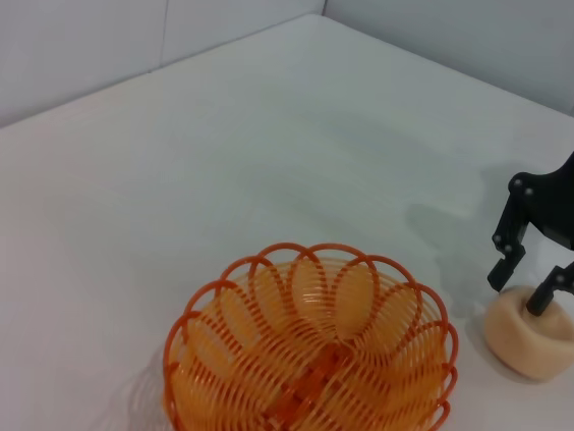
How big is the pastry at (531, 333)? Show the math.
Physical span ≈ 5.6 cm
Endpoints: (505, 364), (558, 303)
Span in pixels = sqrt((558 - 505)^2 + (364 - 303)^2) = 81 px
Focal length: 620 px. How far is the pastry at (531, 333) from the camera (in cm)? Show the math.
Distance = focal length * physical span / span in pixels = 620 * 5.6 / 81 = 42.9 cm
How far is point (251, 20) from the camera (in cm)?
74.8
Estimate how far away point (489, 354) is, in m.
0.415
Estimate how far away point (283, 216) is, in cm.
47.8
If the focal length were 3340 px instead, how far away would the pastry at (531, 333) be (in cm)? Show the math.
Distance = focal length * physical span / span in pixels = 3340 * 5.6 / 81 = 230.9 cm
